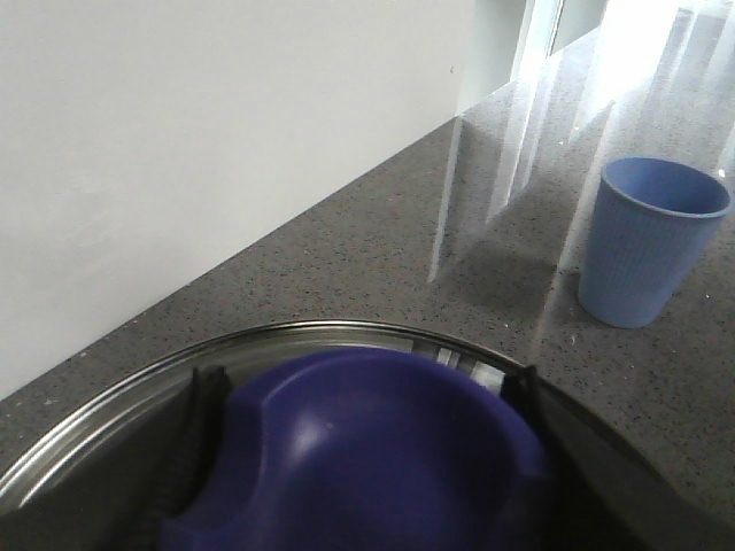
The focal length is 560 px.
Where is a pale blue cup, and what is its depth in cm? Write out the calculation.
Pixel: (649, 241)
Edge pixels: (637, 327), (672, 162)
Apparent size = sqrt((672 - 637)^2 + (327 - 162)^2) = 169 px
Real size ≈ 11.9 cm
Depth = focal length * real size / apparent size = 560 * 11.9 / 169 = 39.4 cm
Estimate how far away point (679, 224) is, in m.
0.349
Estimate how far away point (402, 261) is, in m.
0.452
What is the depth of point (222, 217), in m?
0.434
